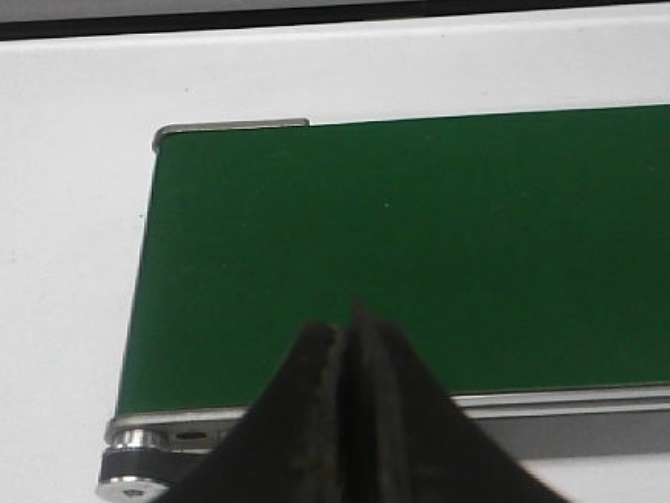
Pixel (x=128, y=68) vs pixel (x=629, y=290): how much deeper into the scene is the first?
7.6 inches
Let me check the distance from pixel (x=3, y=97) to pixel (x=8, y=368).
8.0 inches
Now determine: pixel (x=186, y=436) or pixel (x=8, y=368), which is farther from the camera?
pixel (x=8, y=368)
What is the depth value of pixel (x=3, y=97)?
19.6 inches
From the camera, how far is pixel (x=296, y=269)?
13.1 inches
Can you tell how far pixel (x=89, y=266) is from the camera?
16.5 inches
